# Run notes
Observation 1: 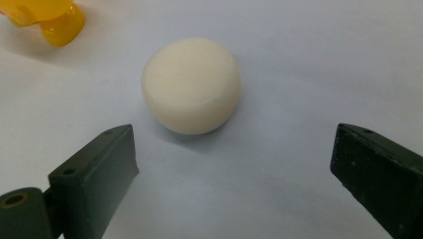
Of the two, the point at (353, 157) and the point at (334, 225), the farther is the point at (334, 225).
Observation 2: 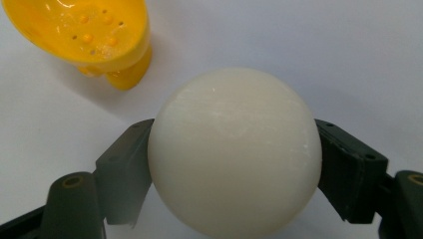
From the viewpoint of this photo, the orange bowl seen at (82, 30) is 15.7 centimetres away.
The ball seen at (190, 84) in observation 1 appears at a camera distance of 13.6 centimetres.
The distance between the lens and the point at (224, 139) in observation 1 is 15.9 centimetres.
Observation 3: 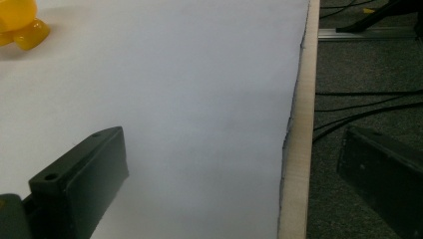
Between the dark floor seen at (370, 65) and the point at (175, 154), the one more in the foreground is the point at (175, 154).
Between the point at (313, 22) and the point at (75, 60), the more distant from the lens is the point at (75, 60).
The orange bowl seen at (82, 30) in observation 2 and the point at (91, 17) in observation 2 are 1.2 centimetres apart.
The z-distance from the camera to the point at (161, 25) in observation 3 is 24.1 centimetres.
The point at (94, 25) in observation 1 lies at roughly 22.2 centimetres from the camera.
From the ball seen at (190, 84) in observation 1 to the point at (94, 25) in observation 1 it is 15.5 centimetres.
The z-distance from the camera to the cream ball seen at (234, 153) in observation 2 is 7.1 centimetres.
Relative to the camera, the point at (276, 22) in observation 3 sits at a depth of 20.3 centimetres.
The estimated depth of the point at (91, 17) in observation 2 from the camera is 16.0 centimetres.
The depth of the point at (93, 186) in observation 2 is 6.0 centimetres.
